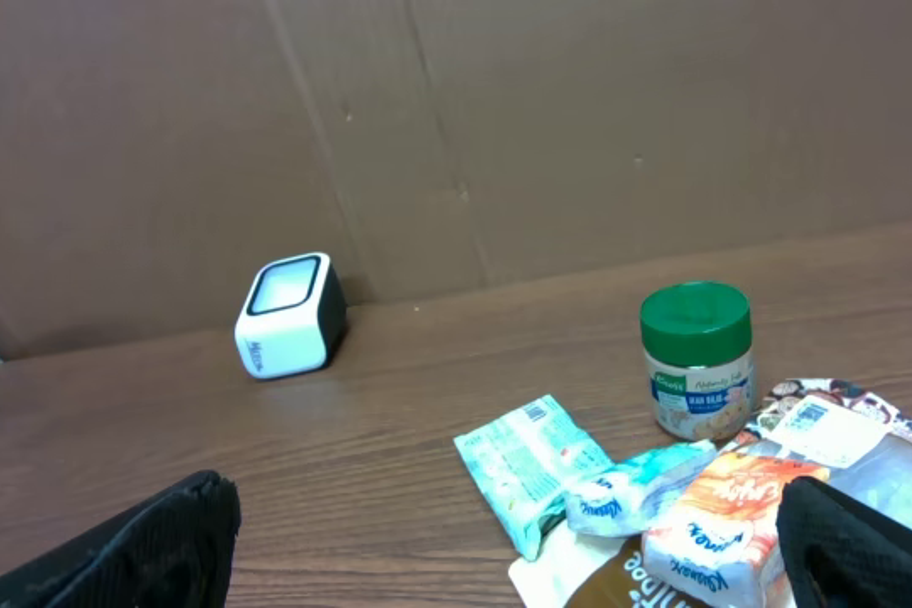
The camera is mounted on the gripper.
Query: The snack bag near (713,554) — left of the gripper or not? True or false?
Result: False
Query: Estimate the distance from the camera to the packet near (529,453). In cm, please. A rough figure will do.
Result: About 35 centimetres
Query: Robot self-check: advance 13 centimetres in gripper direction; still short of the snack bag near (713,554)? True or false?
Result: False
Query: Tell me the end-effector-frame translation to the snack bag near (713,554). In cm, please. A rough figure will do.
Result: 7 centimetres to the right, then 10 centimetres down, then 8 centimetres forward
